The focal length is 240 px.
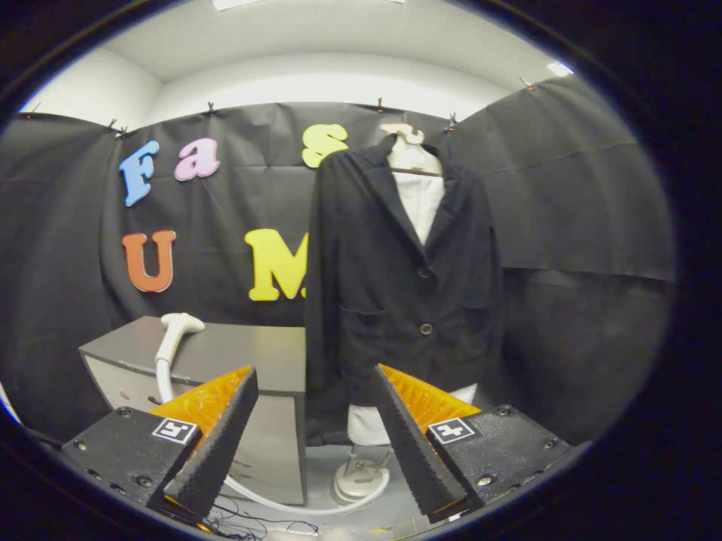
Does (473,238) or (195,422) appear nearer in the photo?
(195,422)

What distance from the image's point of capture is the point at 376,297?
43.1 cm

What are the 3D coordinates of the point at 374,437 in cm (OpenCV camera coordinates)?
(5.3, 44.3, 43.2)

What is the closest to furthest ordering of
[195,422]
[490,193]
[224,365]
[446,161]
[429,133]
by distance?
[195,422]
[224,365]
[446,161]
[490,193]
[429,133]

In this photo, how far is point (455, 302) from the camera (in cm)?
46.7

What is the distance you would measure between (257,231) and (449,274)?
69.3 centimetres

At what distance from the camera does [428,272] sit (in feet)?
1.46

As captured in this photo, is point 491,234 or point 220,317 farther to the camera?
point 220,317

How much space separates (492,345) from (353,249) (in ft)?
1.41

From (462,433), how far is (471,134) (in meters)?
1.13

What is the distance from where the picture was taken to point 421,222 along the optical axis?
1.521ft

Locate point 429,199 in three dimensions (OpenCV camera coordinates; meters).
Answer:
(0.146, -0.166, 0.468)

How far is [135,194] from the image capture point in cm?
66.9

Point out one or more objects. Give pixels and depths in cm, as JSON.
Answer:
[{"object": "dark button-front jacket", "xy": [404, 278], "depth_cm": 43.9}, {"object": "grey cabinet", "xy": [238, 353], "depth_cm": 42.4}]

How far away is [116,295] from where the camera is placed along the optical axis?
679 millimetres

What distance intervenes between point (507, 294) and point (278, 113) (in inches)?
47.62

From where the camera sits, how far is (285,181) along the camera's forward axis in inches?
33.14

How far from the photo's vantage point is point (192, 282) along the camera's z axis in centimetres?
79.2
